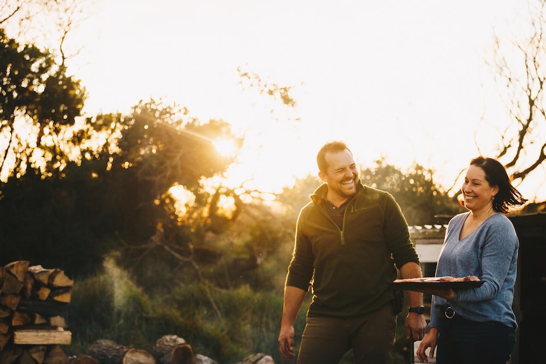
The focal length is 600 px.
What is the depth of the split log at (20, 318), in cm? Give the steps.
Edges: (11, 318), (30, 318)
Real size ≈ 25.8 cm
Size in the image = 30 - 11 = 19 px
Depth = focal length * real size / size in the image = 600 * 25.8 / 19 = 814.7 cm
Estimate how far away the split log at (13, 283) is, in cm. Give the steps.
Edges: (3, 282), (22, 288)
Real size ≈ 26.9 cm
Size in the image = sqrt((22 - 3)^2 + (288 - 282)^2) = 20 px
Depth = focal length * real size / size in the image = 600 * 26.9 / 20 = 807.0 cm
